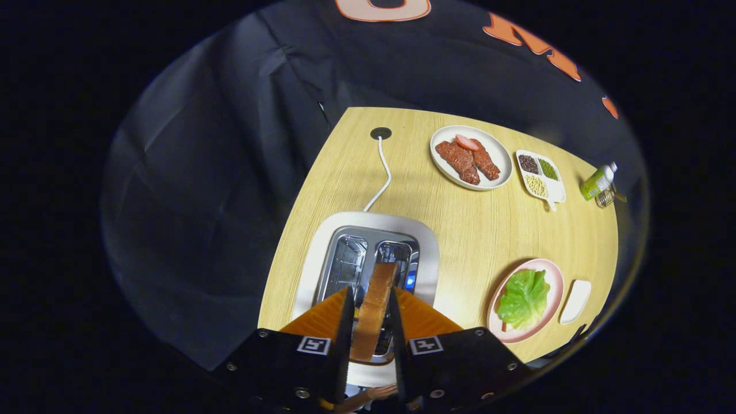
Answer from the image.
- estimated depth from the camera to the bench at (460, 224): 32.6 cm
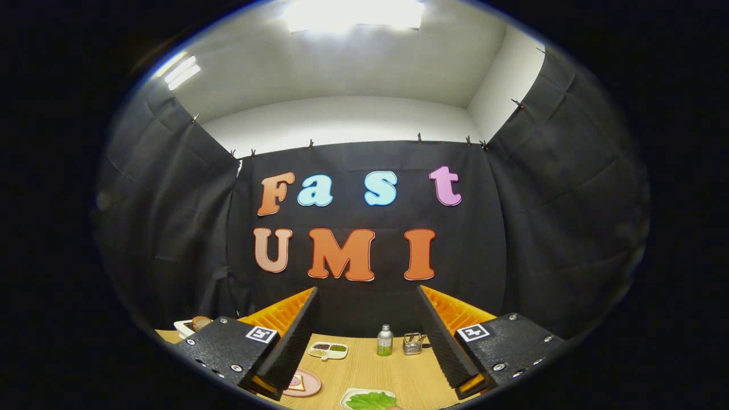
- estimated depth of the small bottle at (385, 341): 52.6 cm
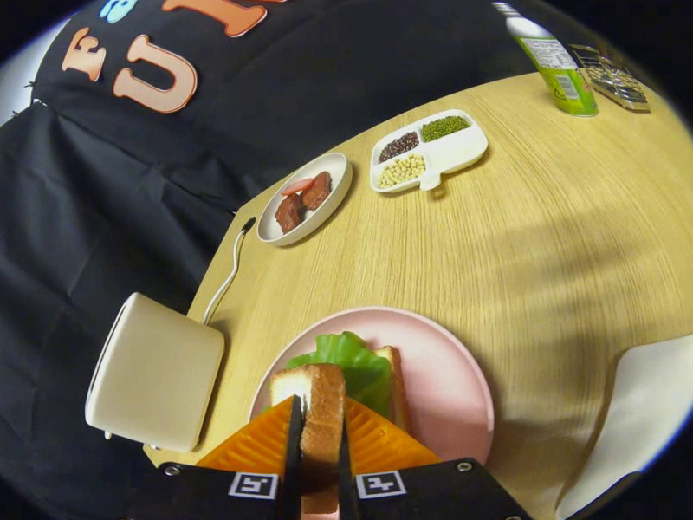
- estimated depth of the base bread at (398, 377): 16.0 cm
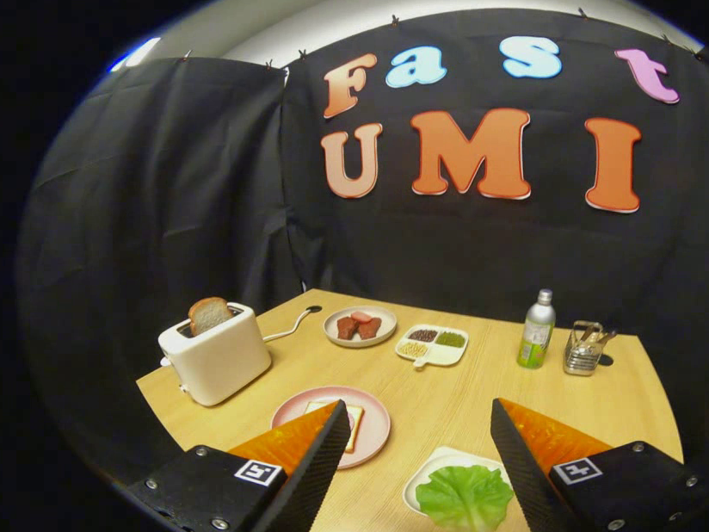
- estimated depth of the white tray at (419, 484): 25.3 cm
